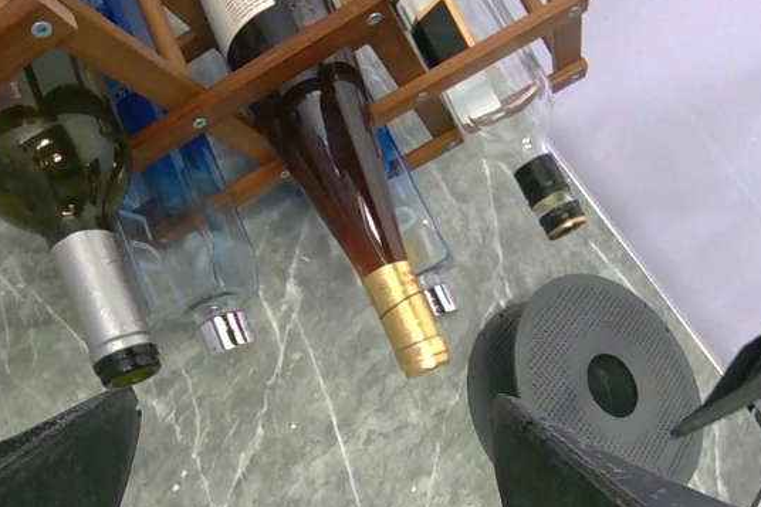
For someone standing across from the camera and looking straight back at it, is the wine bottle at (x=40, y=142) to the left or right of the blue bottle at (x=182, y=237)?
right
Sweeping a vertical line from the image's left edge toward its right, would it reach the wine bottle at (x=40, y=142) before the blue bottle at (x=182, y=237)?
yes
